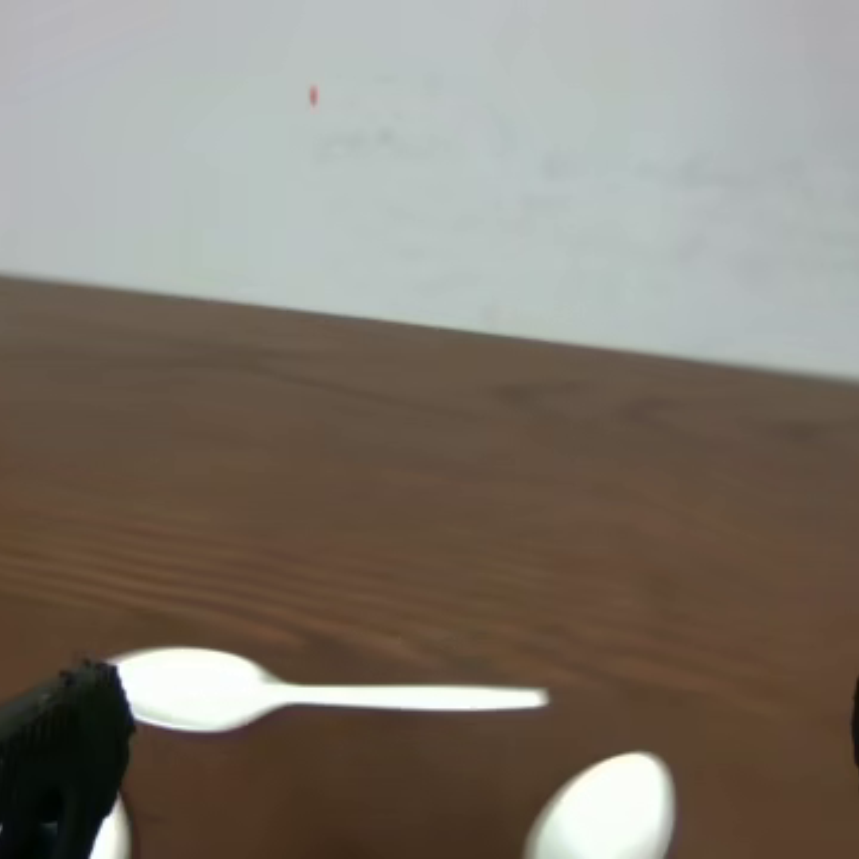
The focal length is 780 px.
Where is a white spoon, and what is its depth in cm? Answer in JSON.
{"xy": [607, 819], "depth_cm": 25.7}
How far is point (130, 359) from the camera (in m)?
0.537
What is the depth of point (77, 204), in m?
0.602
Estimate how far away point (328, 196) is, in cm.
57.3
